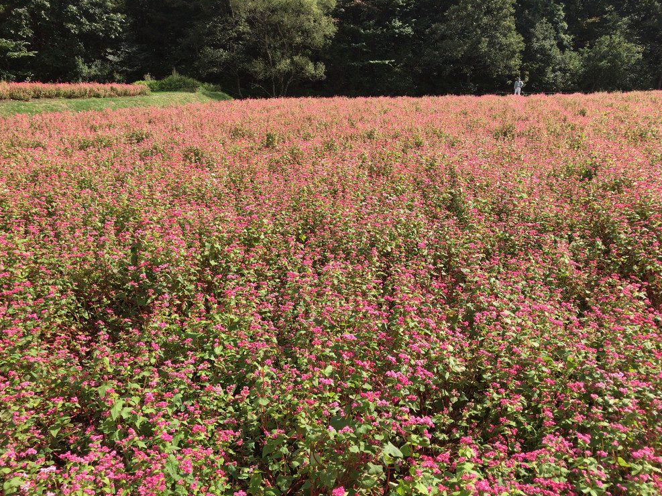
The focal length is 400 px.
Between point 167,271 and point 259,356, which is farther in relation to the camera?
point 167,271

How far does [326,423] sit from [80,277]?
3.97 m

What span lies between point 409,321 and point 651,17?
56.3 m

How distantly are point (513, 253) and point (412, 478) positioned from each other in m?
4.48

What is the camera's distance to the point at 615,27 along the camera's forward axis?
42199mm

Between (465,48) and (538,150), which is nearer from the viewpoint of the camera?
(538,150)

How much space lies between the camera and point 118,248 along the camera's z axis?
5.47m

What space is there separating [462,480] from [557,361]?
6.34ft

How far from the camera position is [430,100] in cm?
2034

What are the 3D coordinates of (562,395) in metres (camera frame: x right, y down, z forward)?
(2.00, 1.28, 3.45)

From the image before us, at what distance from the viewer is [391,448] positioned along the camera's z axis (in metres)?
2.73

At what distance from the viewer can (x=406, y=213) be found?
6.74 meters

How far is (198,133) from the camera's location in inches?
514

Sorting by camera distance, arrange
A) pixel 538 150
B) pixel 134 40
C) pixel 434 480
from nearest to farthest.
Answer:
pixel 434 480 → pixel 538 150 → pixel 134 40

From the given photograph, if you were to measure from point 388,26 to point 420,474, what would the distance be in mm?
48870

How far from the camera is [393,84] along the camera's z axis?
4232 centimetres

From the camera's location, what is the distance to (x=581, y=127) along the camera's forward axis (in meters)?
12.8

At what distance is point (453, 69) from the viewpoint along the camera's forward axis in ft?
138

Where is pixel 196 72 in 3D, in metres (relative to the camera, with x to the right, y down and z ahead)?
(-13.62, -17.80, 40.59)

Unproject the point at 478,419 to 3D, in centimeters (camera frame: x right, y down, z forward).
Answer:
(143, 166, 386)

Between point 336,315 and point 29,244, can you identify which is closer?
point 336,315

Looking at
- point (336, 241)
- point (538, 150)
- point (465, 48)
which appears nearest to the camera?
point (336, 241)

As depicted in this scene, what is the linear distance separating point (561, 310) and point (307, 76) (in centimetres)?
3663
